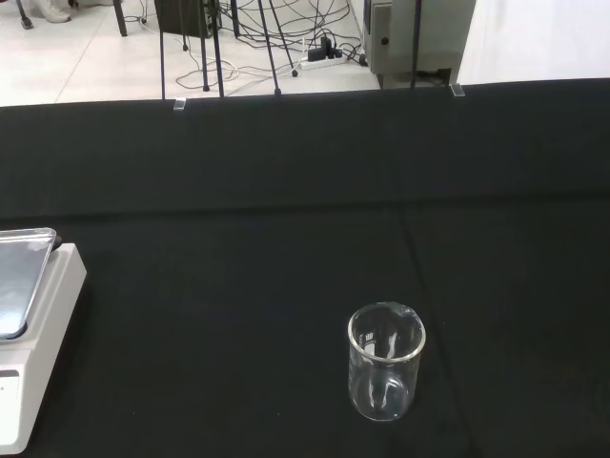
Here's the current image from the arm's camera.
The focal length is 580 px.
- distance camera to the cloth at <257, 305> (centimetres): 66.4
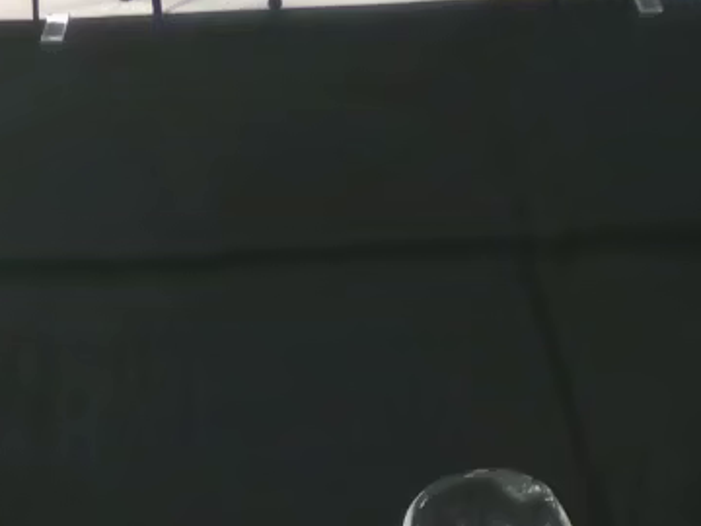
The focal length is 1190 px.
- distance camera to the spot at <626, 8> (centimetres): 100.3
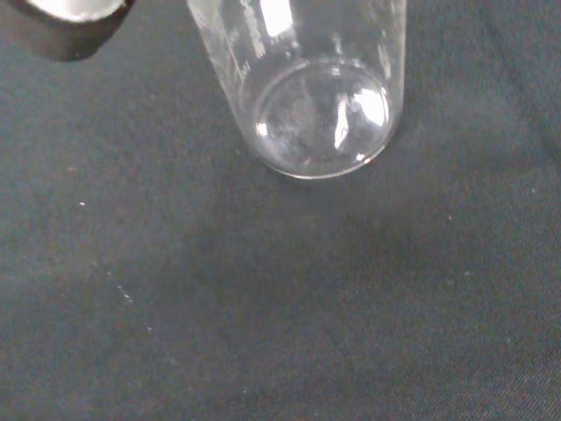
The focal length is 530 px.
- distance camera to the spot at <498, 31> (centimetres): 21.7
